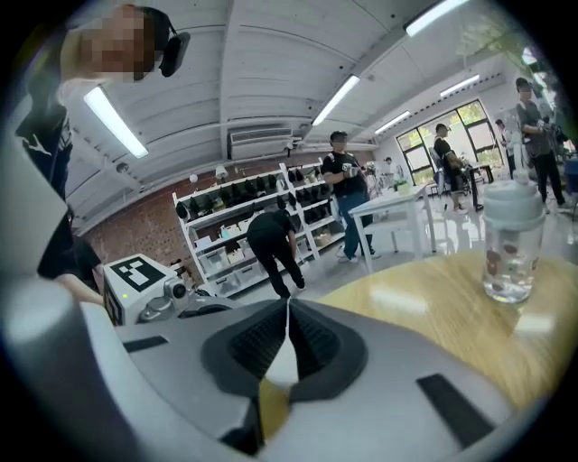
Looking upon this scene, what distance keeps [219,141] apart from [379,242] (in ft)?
11.629

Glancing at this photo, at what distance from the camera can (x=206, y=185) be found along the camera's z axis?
2.438m

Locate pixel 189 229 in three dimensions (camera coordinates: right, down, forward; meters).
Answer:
(-1.782, -0.036, 2.010)

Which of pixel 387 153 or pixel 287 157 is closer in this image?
pixel 287 157

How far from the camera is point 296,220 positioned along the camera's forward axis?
266.2 cm

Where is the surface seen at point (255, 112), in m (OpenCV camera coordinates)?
(-0.651, -2.092, 1.869)

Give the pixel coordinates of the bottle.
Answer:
[512, 244]

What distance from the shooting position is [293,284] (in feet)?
6.470

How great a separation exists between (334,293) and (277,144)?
10.480 ft

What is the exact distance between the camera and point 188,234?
193.3 centimetres

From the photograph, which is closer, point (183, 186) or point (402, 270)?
point (402, 270)

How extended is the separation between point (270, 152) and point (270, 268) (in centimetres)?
270.2

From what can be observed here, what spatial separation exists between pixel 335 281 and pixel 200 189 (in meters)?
2.969

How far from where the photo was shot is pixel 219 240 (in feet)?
6.653

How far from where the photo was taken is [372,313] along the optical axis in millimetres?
196

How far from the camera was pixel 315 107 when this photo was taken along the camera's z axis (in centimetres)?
218.0

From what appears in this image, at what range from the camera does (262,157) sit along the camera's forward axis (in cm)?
284.0

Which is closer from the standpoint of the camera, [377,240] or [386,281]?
[386,281]
